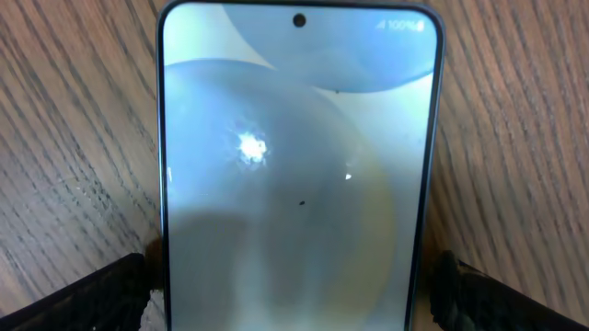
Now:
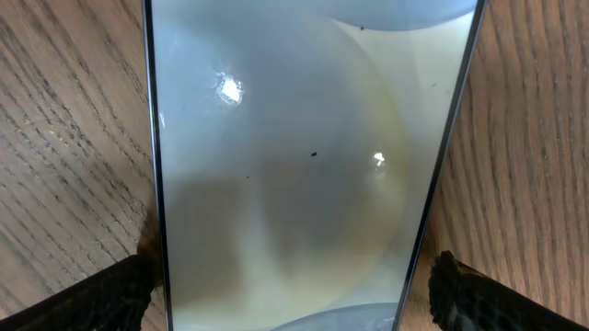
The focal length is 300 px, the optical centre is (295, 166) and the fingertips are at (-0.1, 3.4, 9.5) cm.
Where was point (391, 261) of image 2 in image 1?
[388, 307]
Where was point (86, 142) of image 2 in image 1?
[106, 196]
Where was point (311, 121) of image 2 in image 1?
[299, 171]
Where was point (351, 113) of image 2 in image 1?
[334, 163]
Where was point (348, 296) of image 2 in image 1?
out of view
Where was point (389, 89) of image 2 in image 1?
[367, 141]
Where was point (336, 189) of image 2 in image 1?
[326, 233]
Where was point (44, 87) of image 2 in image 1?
[76, 151]
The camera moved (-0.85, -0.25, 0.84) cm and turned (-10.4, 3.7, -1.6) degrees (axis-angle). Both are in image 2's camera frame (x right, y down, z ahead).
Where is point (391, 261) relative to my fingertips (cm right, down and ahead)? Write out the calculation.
In image 1: (388, 307)
Lens distortion: small
With the camera's turn undone = (388, 307) rotated by (10.4, -3.7, 1.6) degrees = (359, 245)
Shift in x = 359 − 391 = -32 px
Pixels from centre = 359 − 295 = 64 px
Depth = (focal length × move right − pixels from centre × move ahead) ÷ shift = (300 × (-0.85) − 64 × 0.84) ÷ (-32) = (-255 − 53.76) ÷ (-32) = -308.76 ÷ (-32) = 9.6 cm
Right of the camera = (x − centre x) × depth ÷ focal length = (391 − 295) × 9.6 ÷ 300 = 3.1 cm
Down from the camera = (y − centre y) × depth ÷ focal length = (261 − 166) × 9.6 ÷ 300 = 3.0 cm
Offset = (right, down, depth) − fingertips = (3.1, 3.0, 9.6) − (-0.1, 3.4, 9.5) = (3.2, -0.4, 0.1) cm
Between the fingers? maybe
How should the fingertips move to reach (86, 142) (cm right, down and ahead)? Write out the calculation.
In image 1: (106, 196)
Lens distortion: small
With the camera's turn undone = (106, 196) rotated by (10.4, -3.7, 1.6) degrees = (78, 136)
Shift in x = 78 − 86 = -8 px, too small to triangulate
Depth by eye ≈ 8.5 cm
Right of the camera = (x − centre x) × depth ÷ focal length = (86 − 295) × 8.5 ÷ 300 = -5.9 cm
Down from the camera = (y − centre y) × depth ÷ focal length = (142 − 166) × 8.5 ÷ 300 = -0.7 cm
Offset = (right, down, depth) − fingertips = (-5.9, -0.7, 8.5) − (-0.1, 3.4, 9.5) = (-5.8, -4.1, -1.0) cm
Between the fingers? no
